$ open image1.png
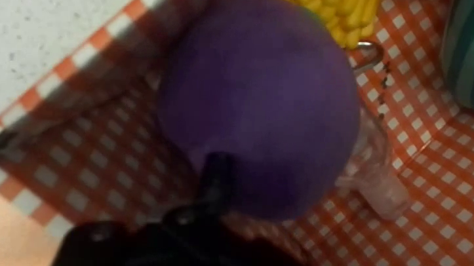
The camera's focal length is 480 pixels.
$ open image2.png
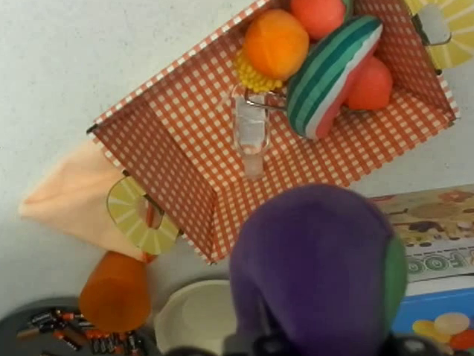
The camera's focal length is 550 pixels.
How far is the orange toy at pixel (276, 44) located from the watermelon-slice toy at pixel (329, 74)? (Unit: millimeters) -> Around 51 mm.
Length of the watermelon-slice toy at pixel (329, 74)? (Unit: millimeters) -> That's around 113 mm.
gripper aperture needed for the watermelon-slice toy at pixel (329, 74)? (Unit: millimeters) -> It measures about 41 mm.
